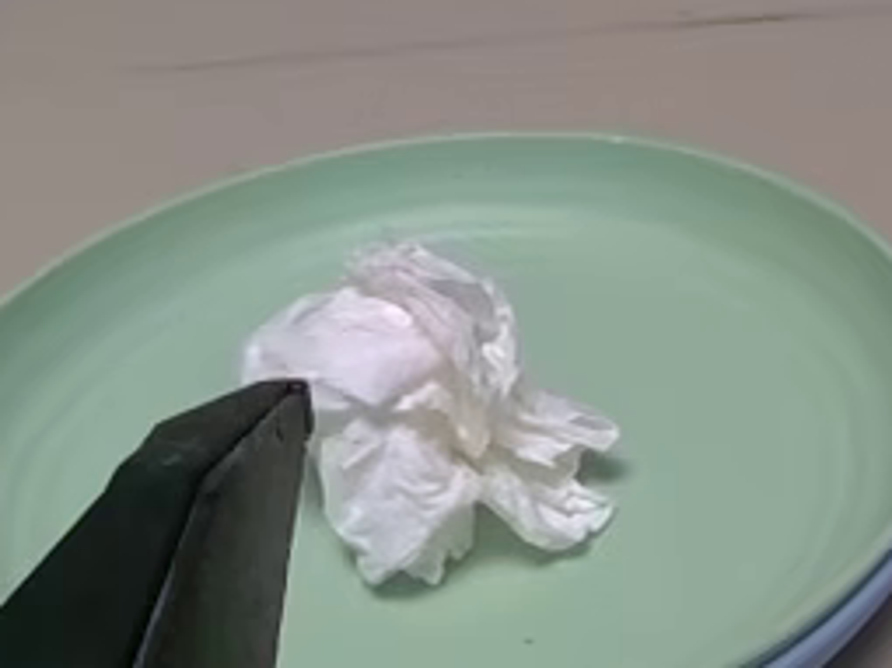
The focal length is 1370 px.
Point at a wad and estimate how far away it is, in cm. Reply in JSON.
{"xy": [428, 449], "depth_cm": 22.3}
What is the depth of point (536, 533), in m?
0.22
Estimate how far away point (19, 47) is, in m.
0.56
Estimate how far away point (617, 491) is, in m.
0.24
